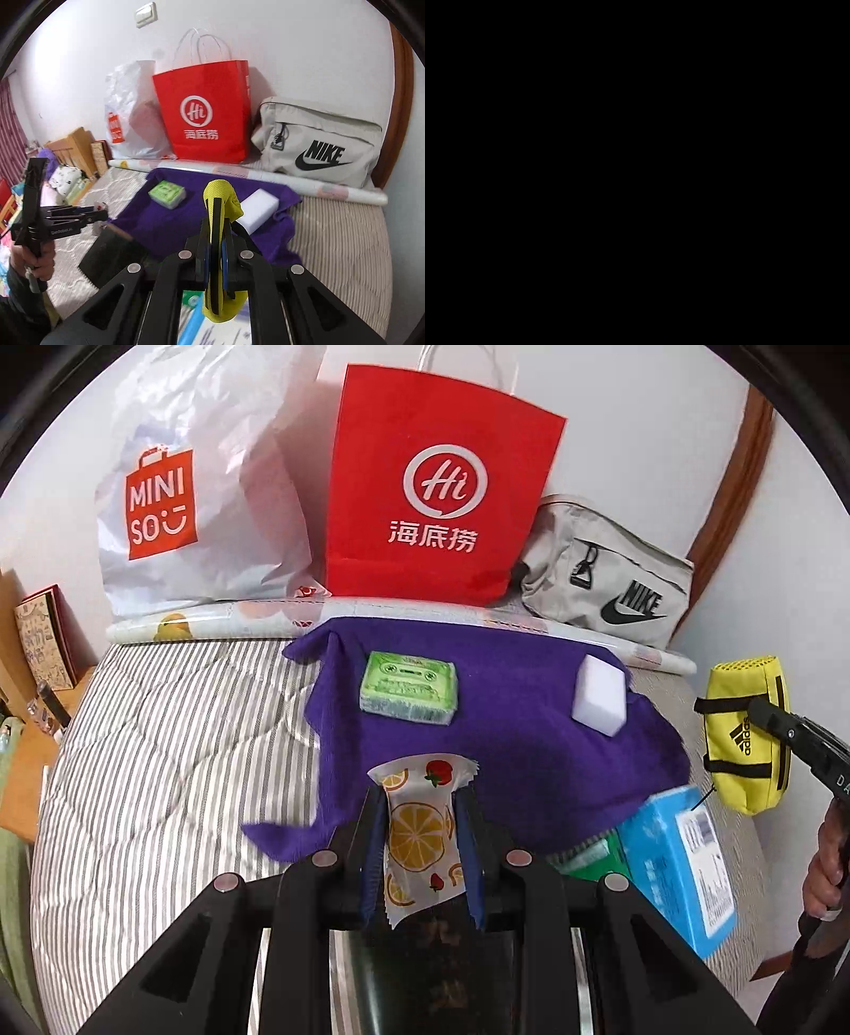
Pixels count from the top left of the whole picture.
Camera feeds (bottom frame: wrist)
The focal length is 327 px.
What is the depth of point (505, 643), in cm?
32.5
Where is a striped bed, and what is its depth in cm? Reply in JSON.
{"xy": [159, 769], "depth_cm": 19.5}
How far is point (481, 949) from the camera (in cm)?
12.2
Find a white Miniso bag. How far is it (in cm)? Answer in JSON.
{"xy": [186, 488], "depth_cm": 16.7}
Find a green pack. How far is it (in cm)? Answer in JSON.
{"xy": [589, 857], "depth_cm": 22.5}
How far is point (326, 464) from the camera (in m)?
0.260
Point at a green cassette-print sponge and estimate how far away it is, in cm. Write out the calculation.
Position in the image: (409, 688)
Endpoints: (362, 679), (458, 697)
Size in pixels = sqrt((458 - 362)**2 + (697 - 679)**2) = 98 px
Real size ~ 7.6 cm
Distance from the camera = focal length * real size / size in pixels = 327 * 7.6 / 98 = 25.4 cm
